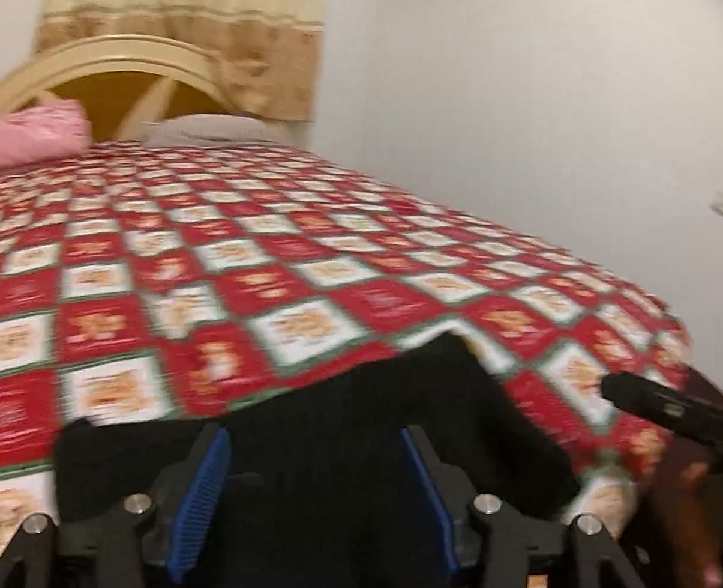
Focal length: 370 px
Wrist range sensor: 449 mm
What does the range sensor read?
449 mm
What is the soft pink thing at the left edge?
A pillow
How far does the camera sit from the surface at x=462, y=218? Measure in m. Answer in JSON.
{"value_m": 0.895}
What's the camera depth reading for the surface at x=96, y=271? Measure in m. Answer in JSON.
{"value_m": 0.354}
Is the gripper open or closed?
The gripper is open.
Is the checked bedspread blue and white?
No, the checked bedspread is mainly red and white.
